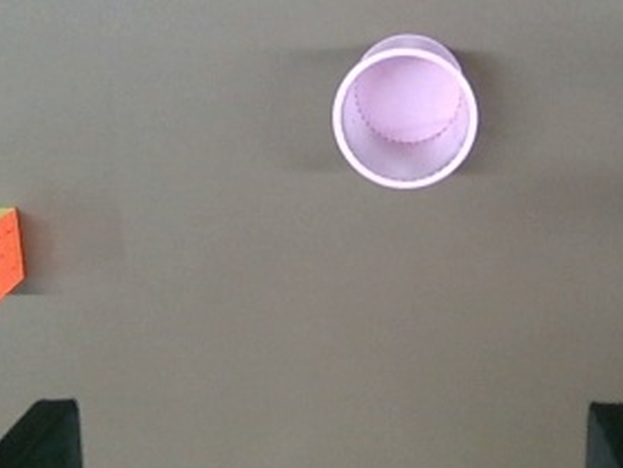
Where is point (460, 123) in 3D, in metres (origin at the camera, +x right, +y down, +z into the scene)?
(0.100, -0.074, 0.565)

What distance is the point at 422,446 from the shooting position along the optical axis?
72.1 centimetres

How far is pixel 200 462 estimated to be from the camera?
752mm

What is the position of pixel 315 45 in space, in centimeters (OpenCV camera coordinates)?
(0.4, -13.8, 61.9)

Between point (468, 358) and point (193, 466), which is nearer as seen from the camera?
point (468, 358)

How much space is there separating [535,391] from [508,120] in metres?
0.223

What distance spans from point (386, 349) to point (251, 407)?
12.3 cm

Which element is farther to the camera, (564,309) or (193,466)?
(193,466)

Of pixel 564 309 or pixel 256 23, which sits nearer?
pixel 256 23

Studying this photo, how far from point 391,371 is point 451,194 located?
0.156 metres

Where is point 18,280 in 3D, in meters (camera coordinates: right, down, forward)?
(-0.227, 0.034, 0.700)

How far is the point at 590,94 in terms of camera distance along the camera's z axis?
605 millimetres

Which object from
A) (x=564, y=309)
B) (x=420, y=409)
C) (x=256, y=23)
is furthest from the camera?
(x=420, y=409)

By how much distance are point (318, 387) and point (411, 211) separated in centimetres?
16.7

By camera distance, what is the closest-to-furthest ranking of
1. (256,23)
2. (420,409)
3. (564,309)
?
(256,23), (564,309), (420,409)

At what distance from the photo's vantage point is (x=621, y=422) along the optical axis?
0.454ft

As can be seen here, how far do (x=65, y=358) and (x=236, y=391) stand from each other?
0.142 metres

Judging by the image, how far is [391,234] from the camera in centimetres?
66.1

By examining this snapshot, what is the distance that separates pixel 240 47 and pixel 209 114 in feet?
0.185

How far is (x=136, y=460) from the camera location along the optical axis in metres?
0.759

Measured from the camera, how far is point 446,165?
537 millimetres

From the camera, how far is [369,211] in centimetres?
65.8

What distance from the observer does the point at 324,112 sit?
63.5 centimetres
